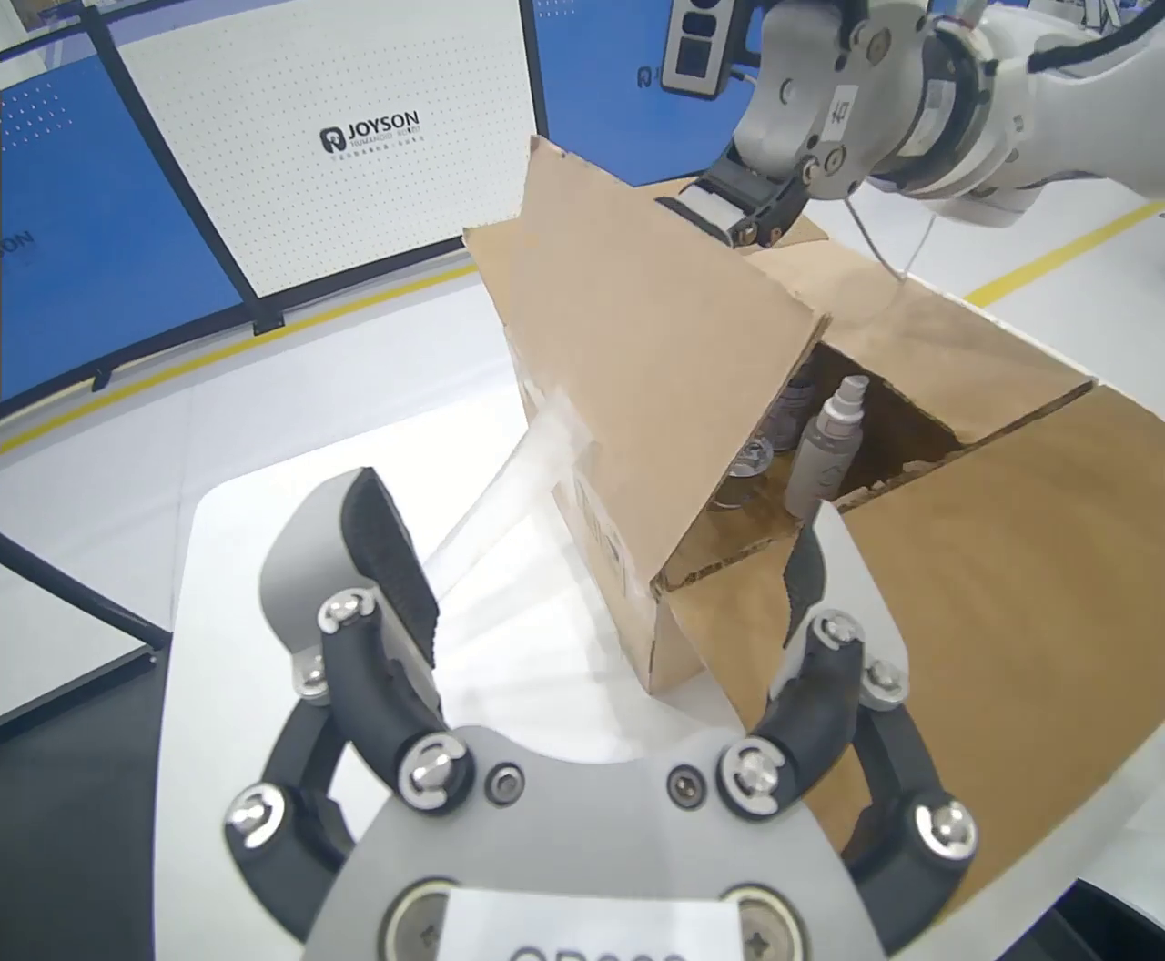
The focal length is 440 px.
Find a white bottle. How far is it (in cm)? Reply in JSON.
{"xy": [831, 439], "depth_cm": 30.1}
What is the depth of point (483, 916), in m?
0.044
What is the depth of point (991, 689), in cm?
13.6
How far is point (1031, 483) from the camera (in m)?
0.188
